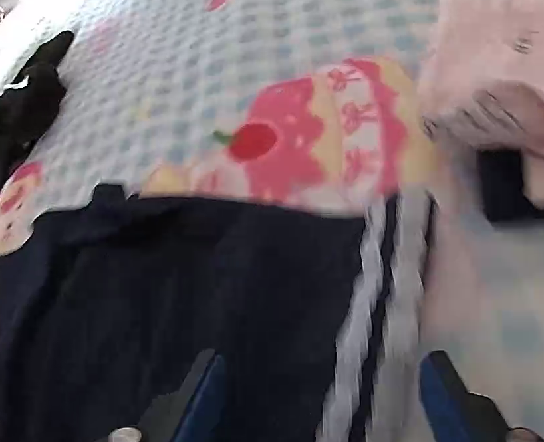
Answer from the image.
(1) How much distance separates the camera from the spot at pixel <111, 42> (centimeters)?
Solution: Roughly 48.9 cm from the viewpoint.
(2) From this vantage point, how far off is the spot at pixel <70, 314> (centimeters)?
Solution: 20.9 cm from the camera.
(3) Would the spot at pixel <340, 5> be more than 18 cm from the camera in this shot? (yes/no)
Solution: yes
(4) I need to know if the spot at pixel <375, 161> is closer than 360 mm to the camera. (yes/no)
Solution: yes
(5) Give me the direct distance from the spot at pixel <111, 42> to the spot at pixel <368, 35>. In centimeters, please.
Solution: Roughly 38.7 cm in a straight line.
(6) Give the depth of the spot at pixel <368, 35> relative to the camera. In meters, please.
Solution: Estimated at 0.253 m.
